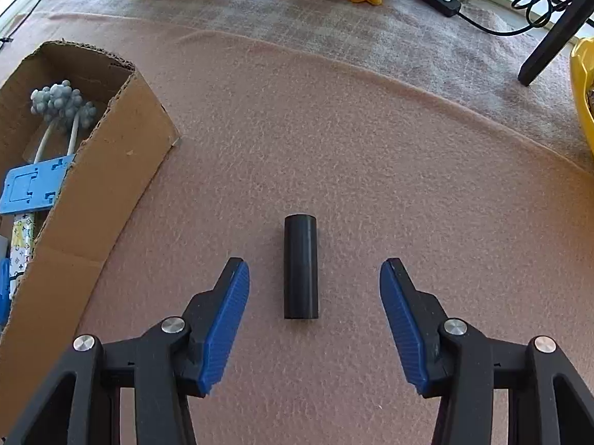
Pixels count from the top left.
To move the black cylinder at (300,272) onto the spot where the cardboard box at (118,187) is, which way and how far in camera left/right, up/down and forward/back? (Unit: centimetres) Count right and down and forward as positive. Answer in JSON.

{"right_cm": -10.2, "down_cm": -4.0, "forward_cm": 0.6}

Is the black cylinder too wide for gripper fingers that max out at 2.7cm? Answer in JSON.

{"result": false}

